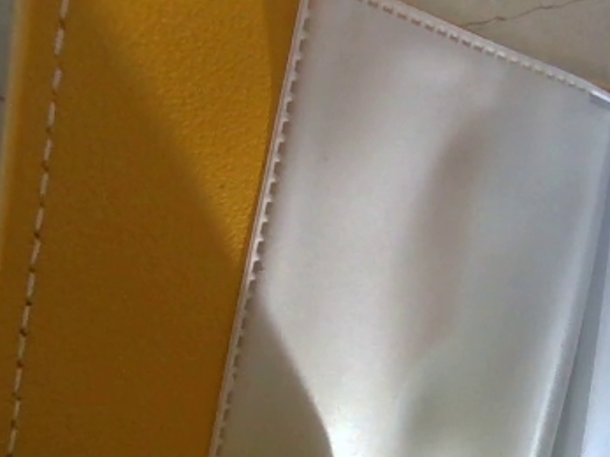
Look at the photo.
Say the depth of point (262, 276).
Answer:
approx. 8.1 centimetres
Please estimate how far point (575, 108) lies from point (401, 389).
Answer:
approx. 5.0 centimetres
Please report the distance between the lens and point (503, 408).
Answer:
approx. 10.3 centimetres
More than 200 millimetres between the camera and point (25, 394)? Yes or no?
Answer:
no
